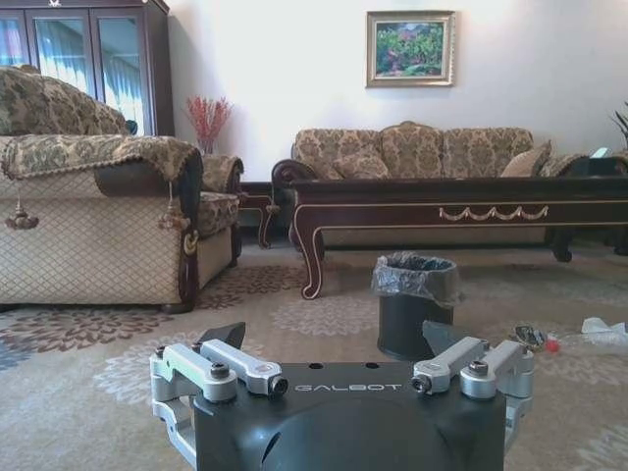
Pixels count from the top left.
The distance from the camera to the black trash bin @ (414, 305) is 42 inches.
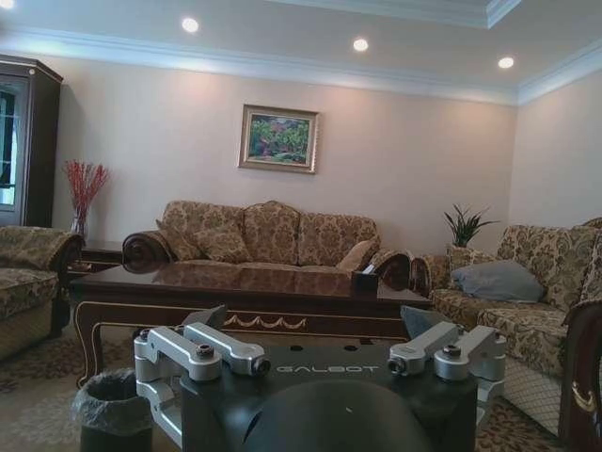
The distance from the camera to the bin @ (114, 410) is 44 inches.
